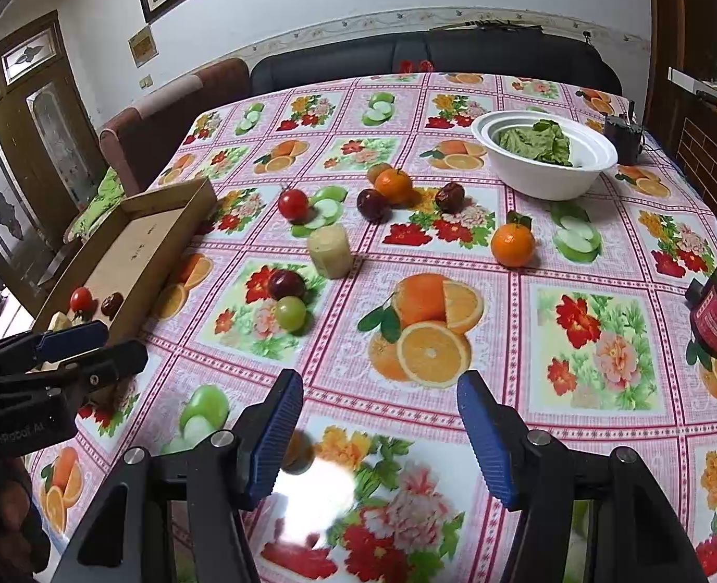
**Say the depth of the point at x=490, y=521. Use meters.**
About 0.115 meters.

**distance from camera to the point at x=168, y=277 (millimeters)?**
It's roughly 300 millimeters from the lens.

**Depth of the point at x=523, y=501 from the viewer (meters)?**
Approximately 0.058 meters.

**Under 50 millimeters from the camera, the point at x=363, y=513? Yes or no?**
no

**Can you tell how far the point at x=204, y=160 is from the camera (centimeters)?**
Close to 48.8 centimeters.

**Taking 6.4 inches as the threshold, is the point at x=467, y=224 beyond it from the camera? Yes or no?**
yes

